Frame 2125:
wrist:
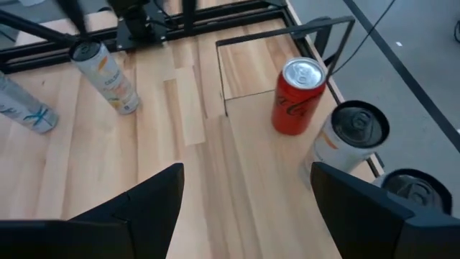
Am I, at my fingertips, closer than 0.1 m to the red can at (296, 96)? no
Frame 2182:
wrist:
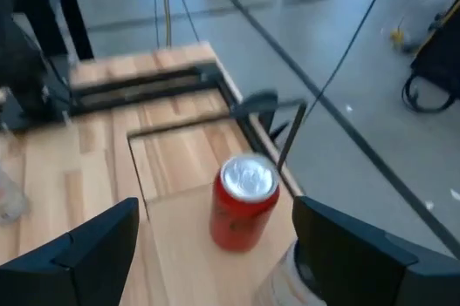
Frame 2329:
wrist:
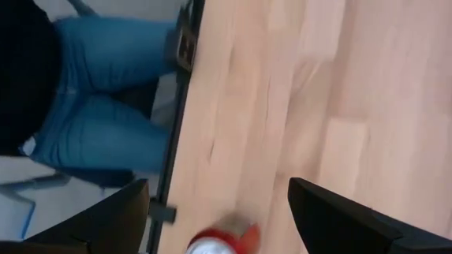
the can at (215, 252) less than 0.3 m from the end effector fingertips yes
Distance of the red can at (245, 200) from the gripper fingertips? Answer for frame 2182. about 0.158 m
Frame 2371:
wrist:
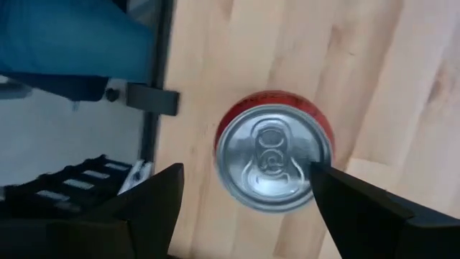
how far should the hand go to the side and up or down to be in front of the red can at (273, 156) 0.010 m to the right and 0.008 m up
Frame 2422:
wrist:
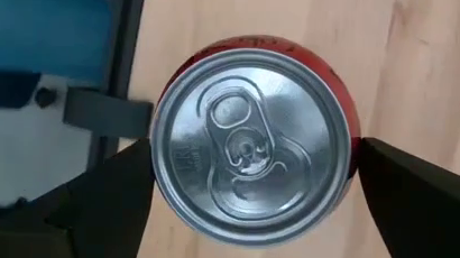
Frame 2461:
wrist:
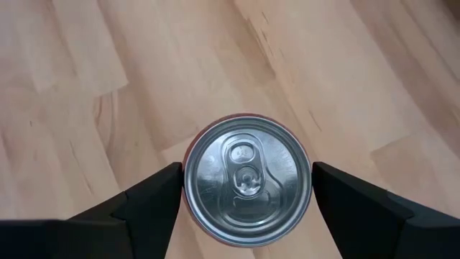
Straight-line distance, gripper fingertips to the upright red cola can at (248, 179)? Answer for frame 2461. about 0.012 m
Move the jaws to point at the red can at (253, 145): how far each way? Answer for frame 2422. 0.004 m to the left and 0.008 m up
